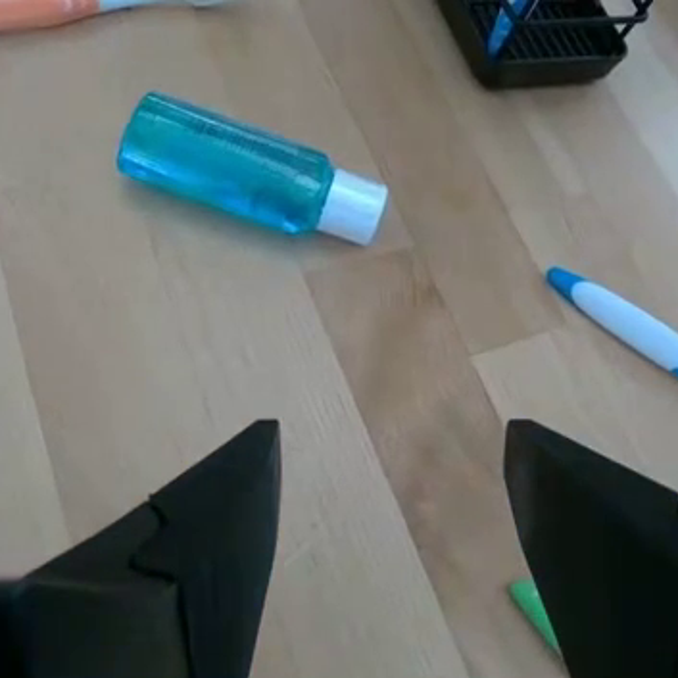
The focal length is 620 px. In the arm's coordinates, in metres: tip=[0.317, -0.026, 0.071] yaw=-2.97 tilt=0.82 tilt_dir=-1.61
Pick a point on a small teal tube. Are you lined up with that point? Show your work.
Small teal tube: at (206, 156)
Going straight down, the gripper lands at: (312, 522)
Error right in the image ≈ -0.043 m
Error up in the image ≈ 0.115 m
Image right, in the arm's axes = (cos(yaw), sin(yaw)) = (cos(-2.97), sin(-2.97)) = (-0.985, -0.171)
Image up, in the arm's axes = (-sin(yaw), cos(yaw)) = (0.171, -0.985)
Move = error right × image right + error up × image up = -0.043 × (-0.985, -0.171) + 0.115 × (0.171, -0.985) = (0.062, -0.106) m
New position = tip + move = (0.317, -0.026) + (0.062, -0.106) = (0.379, -0.132) m
Distance to move = √(0.062² + (-0.106)²) = 0.123 m
Lined up (within 0.02 m)? 0.123 ≥ 0.02, so no
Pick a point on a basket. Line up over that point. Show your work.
Basket: at (565, 47)
Going straight down, the gripper lands at: (312, 522)
Error right in the image ≈ 0.109 m
Error up in the image ≈ 0.212 m
Image right, in the arm's axes = (cos(yaw), sin(yaw)) = (cos(-2.97), sin(-2.97)) = (-0.985, -0.171)
Image up, in the arm's axes = (-sin(yaw), cos(yaw)) = (0.171, -0.985)
Move = error right × image right + error up × image up = 0.109 × (-0.985, -0.171) + 0.212 × (0.171, -0.985) = (-0.071, -0.227) m
New position = tip + move = (0.317, -0.026) + (-0.071, -0.227) = (0.246, -0.253) m
Distance to move = √((-0.071)² + (-0.227)²) = 0.238 m
Lined up before the move (within 0.02 m)? 0.238 ≥ 0.02, so no
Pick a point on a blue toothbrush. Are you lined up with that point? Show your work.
Blue toothbrush: at (621, 317)
Going straight down, the gripper lands at: (312, 522)
Error right in the image ≈ 0.118 m
Error up in the image ≈ 0.080 m
Image right, in the arm's axes = (cos(yaw), sin(yaw)) = (cos(-2.97), sin(-2.97)) = (-0.985, -0.171)
Image up, in the arm's axes = (-sin(yaw), cos(yaw)) = (0.171, -0.985)
Move = error right × image right + error up × image up = 0.118 × (-0.985, -0.171) + 0.080 × (0.171, -0.985) = (-0.103, -0.099) m
New position = tip + move = (0.317, -0.026) + (-0.103, -0.099) = (0.214, -0.125) m
Distance to move = √((-0.103)² + (-0.099)²) = 0.143 m
Lined up (within 0.02 m)? 0.143 ≥ 0.02, so no
